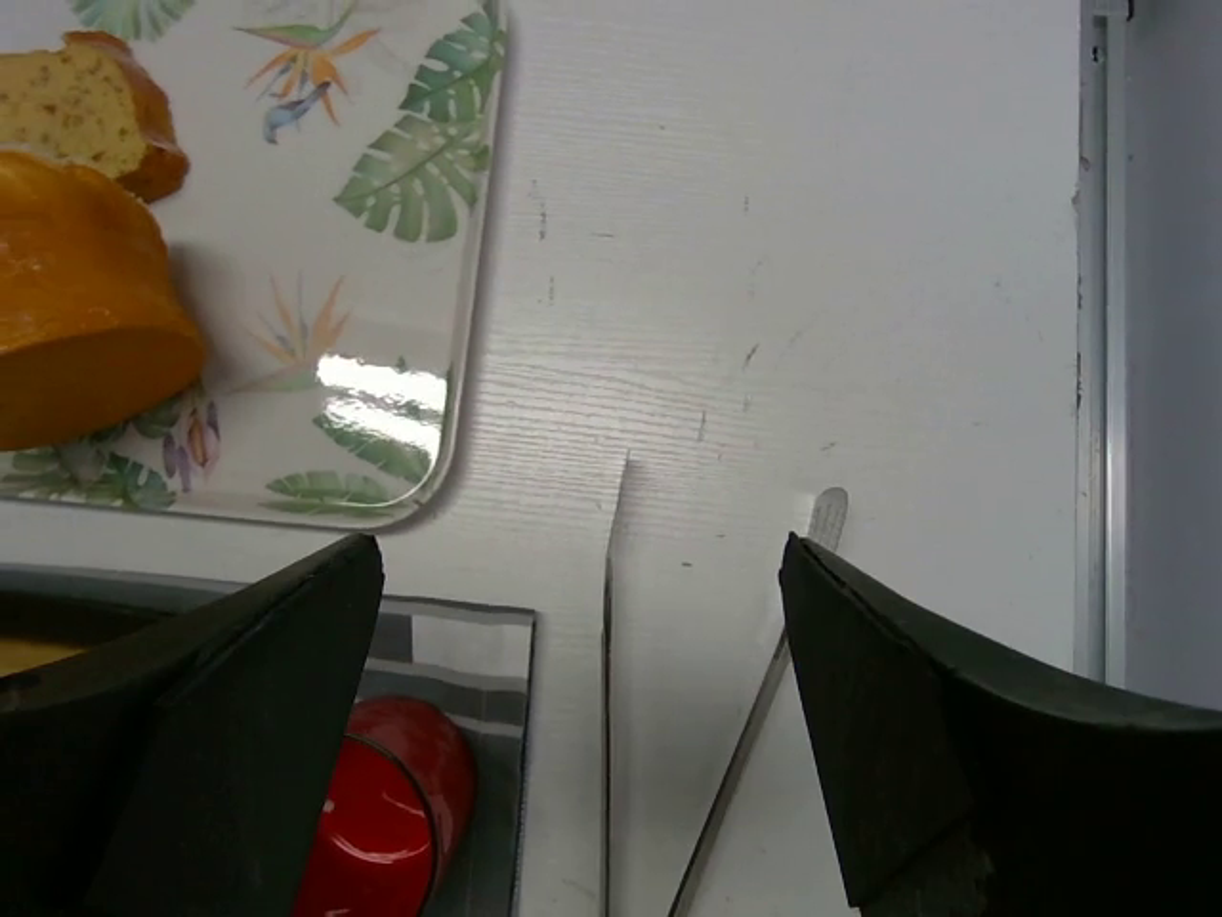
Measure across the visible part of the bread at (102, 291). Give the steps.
Actual span ≈ 11.7 cm
Edge pixels: (102, 176), (102, 428)
Apparent span = 428 - 176 = 252 px
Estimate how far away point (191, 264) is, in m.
0.38
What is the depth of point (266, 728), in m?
0.10
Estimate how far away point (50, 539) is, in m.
0.37
